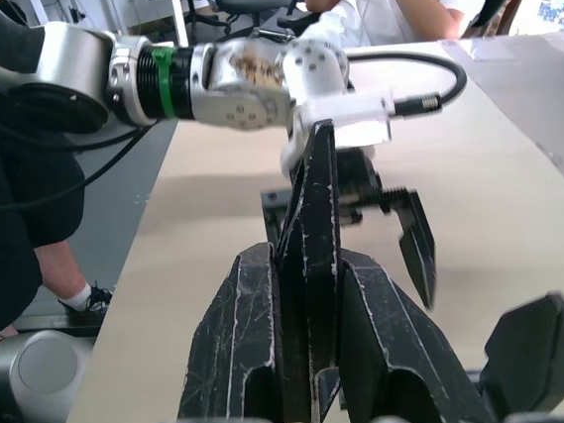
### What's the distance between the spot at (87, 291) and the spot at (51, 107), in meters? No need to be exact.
Roughly 0.92 m.

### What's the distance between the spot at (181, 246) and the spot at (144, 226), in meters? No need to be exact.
Roughly 0.04 m.

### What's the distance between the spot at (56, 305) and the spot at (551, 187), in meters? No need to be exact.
Roughly 1.19 m.

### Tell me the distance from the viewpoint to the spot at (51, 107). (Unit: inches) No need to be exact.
Roughly 11 in.

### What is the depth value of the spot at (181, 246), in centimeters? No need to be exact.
Roughly 32 cm.

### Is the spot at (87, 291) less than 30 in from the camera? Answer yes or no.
No.

